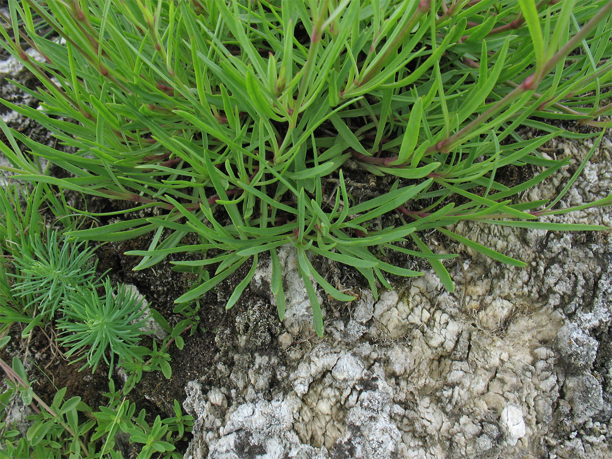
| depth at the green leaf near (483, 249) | 23 cm |
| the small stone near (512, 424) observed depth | 24 cm |
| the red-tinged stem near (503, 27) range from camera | 23 cm |
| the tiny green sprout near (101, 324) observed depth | 23 cm |
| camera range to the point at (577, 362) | 24 cm |
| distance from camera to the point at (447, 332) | 26 cm |
